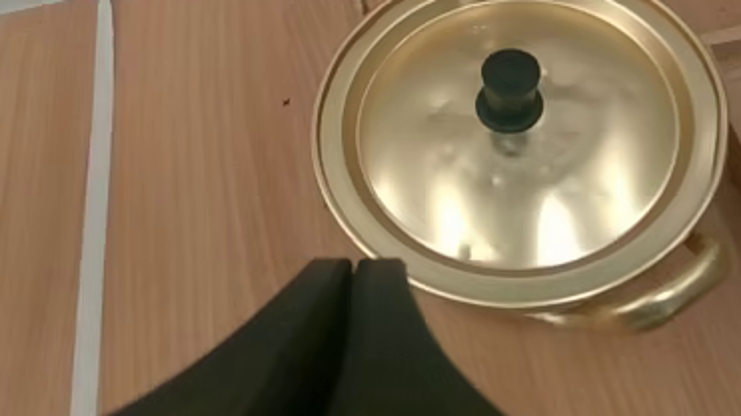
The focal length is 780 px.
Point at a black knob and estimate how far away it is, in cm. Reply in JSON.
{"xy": [508, 105], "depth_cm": 29.9}
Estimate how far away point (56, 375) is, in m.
0.351
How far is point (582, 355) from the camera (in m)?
0.334
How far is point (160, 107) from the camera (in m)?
0.433
